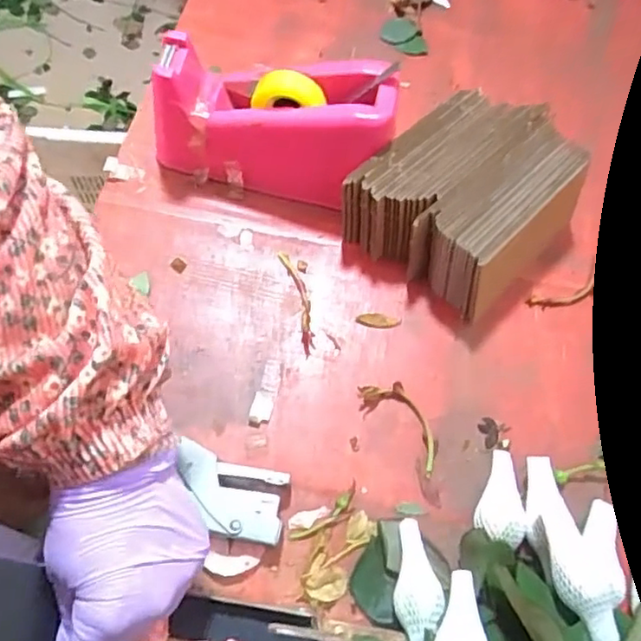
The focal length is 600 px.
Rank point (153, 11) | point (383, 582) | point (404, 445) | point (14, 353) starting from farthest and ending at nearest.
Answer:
point (153, 11) > point (404, 445) > point (383, 582) > point (14, 353)

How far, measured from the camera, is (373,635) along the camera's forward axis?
15.01 inches

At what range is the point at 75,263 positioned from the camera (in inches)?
12.00

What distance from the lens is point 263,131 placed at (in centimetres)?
47.6

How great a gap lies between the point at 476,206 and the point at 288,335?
0.175 m

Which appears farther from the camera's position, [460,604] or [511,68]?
[511,68]

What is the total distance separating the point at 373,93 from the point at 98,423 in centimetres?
31.8

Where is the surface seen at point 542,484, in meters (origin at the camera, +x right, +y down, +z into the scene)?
(0.154, 0.114, 0.417)

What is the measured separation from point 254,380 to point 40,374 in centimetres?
20.4

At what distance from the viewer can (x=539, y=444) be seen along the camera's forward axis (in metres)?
0.453

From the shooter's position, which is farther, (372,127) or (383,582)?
(372,127)

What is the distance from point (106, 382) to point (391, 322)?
0.259 m

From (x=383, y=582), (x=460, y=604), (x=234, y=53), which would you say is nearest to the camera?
(x=460, y=604)

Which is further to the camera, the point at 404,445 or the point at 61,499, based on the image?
the point at 404,445

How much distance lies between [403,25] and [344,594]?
539 millimetres

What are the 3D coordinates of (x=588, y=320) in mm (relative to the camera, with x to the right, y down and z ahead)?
(222, 0, 499)

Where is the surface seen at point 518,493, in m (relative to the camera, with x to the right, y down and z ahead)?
(0.139, 0.122, 0.424)

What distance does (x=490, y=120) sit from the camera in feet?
1.585

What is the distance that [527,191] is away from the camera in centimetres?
45.2

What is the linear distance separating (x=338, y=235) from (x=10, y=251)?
0.974ft

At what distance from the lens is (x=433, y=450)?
448mm

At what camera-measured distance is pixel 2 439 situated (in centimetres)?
28.6

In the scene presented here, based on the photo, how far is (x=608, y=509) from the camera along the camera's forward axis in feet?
1.397
